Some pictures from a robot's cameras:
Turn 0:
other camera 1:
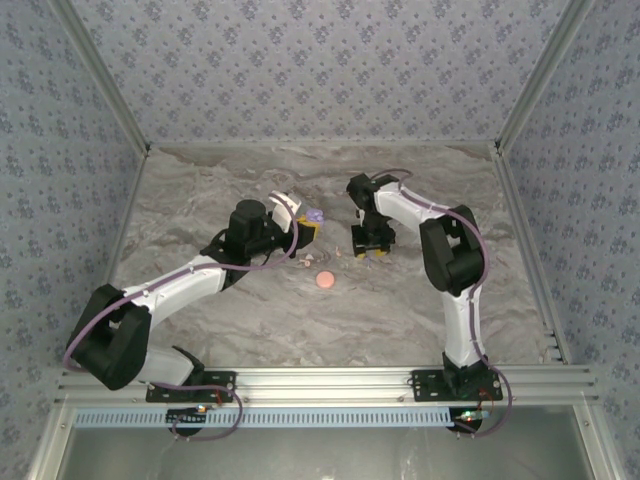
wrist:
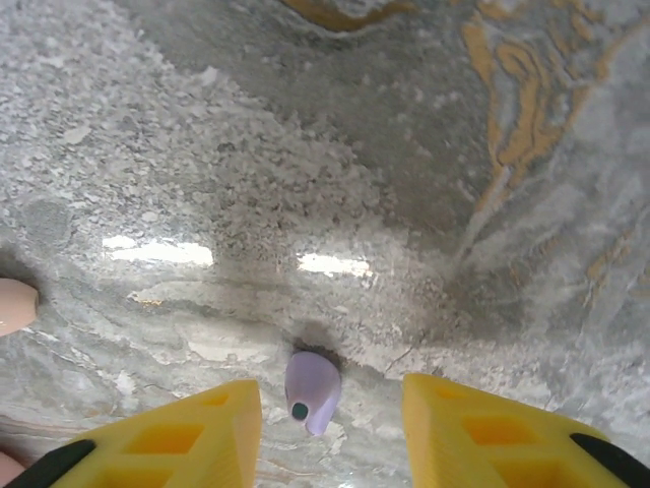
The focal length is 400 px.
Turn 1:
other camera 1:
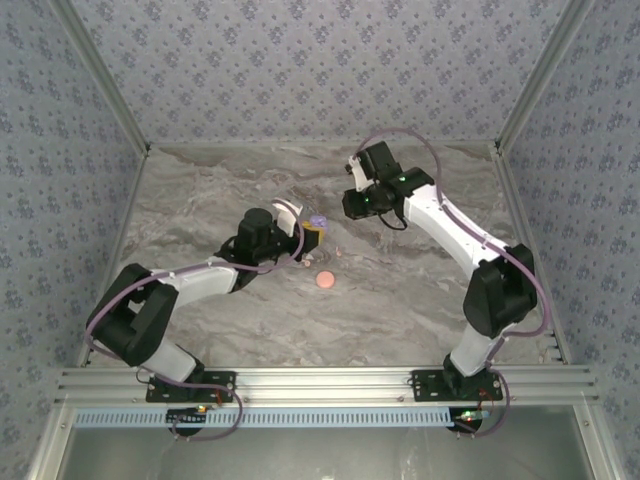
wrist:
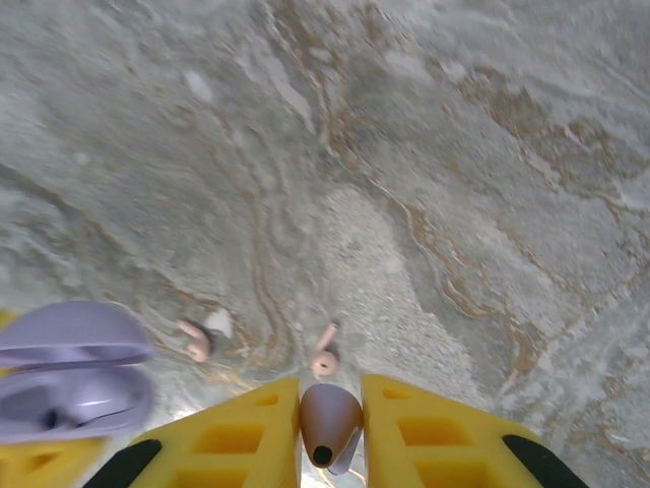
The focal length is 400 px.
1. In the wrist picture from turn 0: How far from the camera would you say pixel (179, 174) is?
approximately 8.0 cm
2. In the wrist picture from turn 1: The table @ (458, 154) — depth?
approximately 25.7 cm
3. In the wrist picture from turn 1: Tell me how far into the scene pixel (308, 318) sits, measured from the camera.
approximately 26.8 cm
